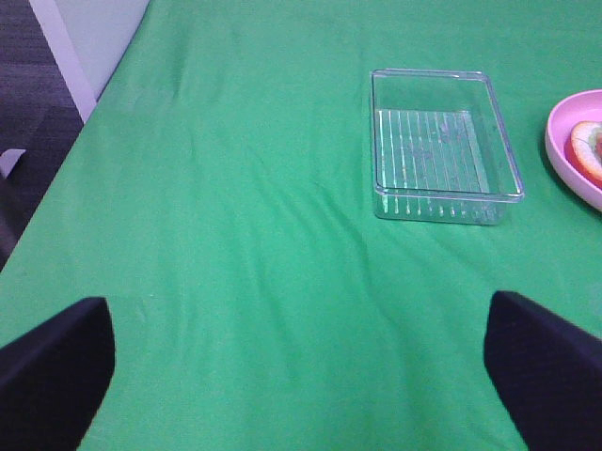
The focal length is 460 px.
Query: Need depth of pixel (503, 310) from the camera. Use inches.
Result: Roughly 4.4 inches from the viewpoint.
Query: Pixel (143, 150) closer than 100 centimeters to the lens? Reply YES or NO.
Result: YES
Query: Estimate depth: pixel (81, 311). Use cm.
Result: Depth: 10.6 centimeters.
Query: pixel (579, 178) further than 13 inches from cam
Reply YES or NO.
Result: YES
